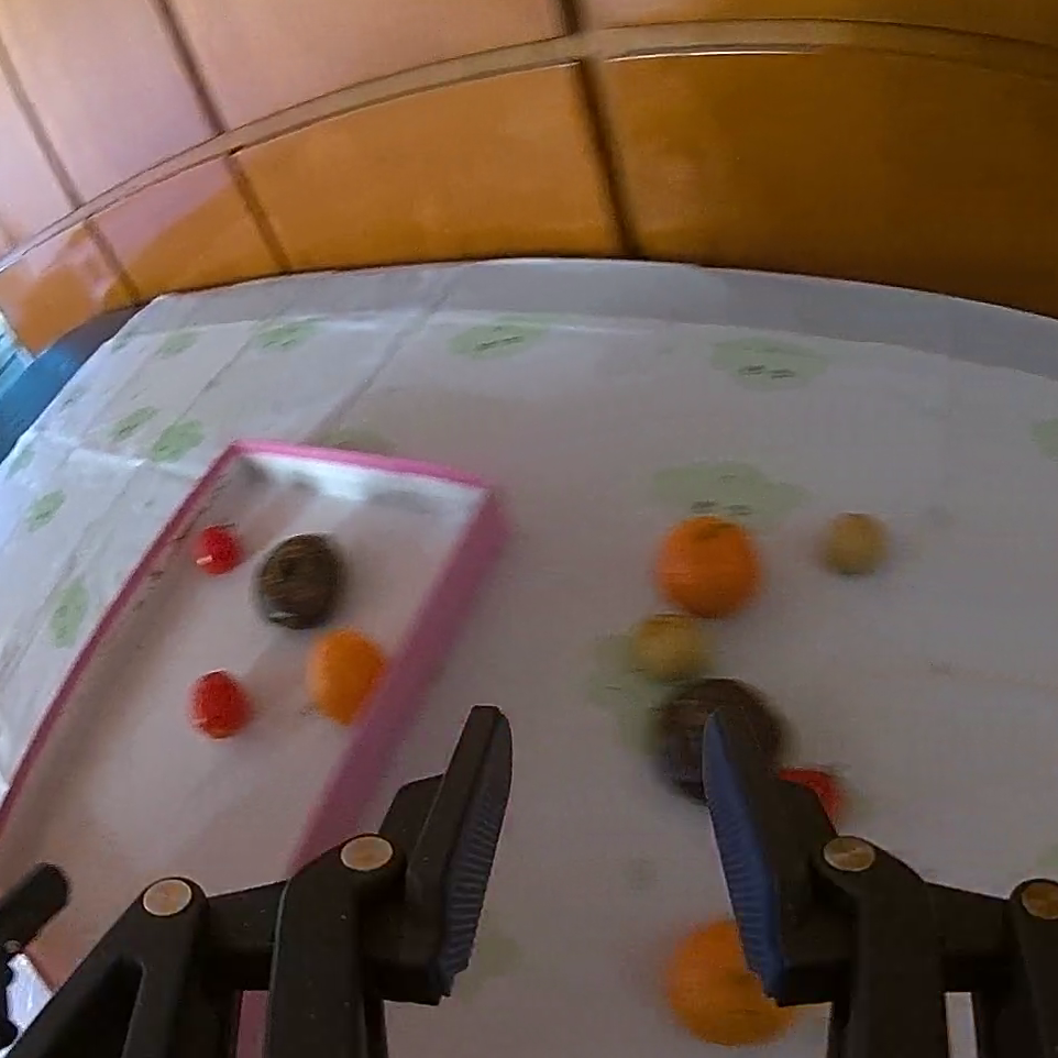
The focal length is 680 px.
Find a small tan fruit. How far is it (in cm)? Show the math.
Location: (665, 642)
Edge pixels: (631, 648), (707, 648)
Span in the image = 707 - 631 = 76 px
Real span ≈ 2.7 cm
Distance from the camera = focal length * real span / span in the image = 680 * 2.7 / 76 = 24.2 cm
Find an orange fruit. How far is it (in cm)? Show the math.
Location: (708, 568)
Edge pixels: (658, 556), (759, 576)
Span in the image = sqrt((759 - 658)^2 + (576 - 556)^2) = 103 px
Real span ≈ 3.8 cm
Distance from the camera = focal length * real span / span in the image = 680 * 3.8 / 103 = 25.1 cm
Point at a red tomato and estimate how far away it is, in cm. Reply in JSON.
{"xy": [220, 702], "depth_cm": 25.0}
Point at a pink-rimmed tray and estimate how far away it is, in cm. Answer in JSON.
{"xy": [122, 796], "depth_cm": 24.7}
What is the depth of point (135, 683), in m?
0.286
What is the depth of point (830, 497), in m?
0.284
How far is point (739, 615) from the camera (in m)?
0.259
